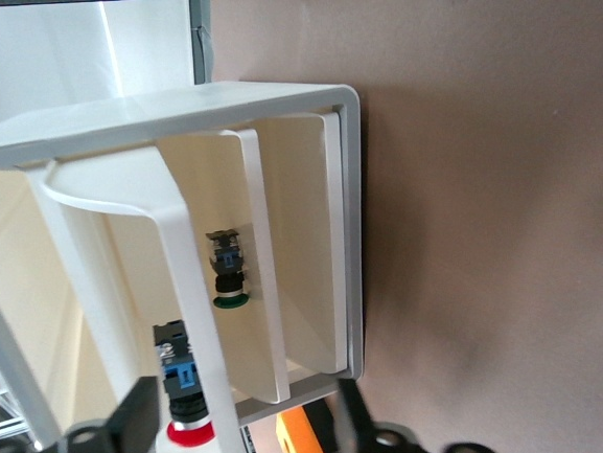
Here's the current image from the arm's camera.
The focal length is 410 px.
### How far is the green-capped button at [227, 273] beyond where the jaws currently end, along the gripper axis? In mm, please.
about 257 millimeters

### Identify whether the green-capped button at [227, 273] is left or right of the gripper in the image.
left

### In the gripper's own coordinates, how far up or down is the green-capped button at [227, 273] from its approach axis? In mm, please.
up 21 millimeters

